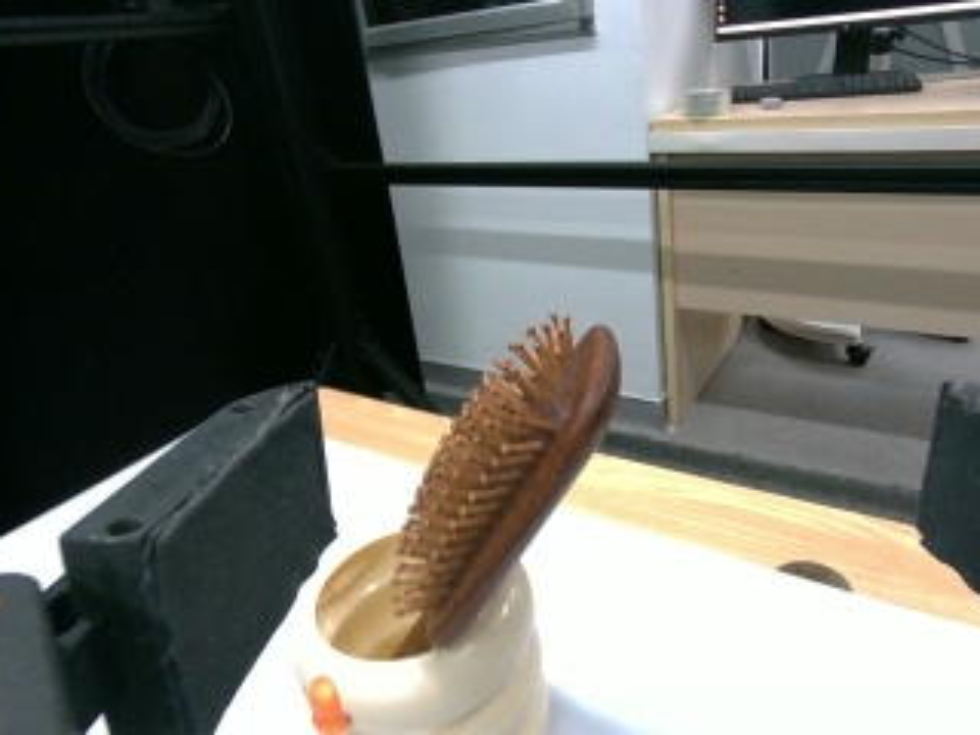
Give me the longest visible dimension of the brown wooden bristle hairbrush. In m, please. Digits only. 0.127
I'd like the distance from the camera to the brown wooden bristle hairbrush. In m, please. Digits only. 0.204
